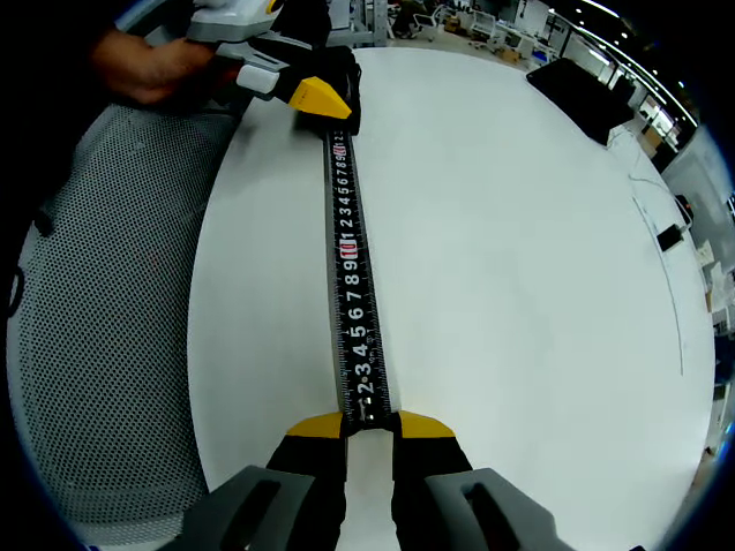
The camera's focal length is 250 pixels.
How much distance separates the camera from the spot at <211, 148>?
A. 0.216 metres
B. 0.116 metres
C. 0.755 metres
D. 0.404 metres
A.
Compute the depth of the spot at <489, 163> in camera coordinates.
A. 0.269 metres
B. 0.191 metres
B.
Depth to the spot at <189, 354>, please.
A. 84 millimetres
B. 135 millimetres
B.
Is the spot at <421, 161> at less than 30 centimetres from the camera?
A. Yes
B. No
A.
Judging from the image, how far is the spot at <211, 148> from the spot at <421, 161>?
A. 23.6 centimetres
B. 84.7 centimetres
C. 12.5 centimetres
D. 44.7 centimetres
A.
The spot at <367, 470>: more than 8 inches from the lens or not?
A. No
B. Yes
A.
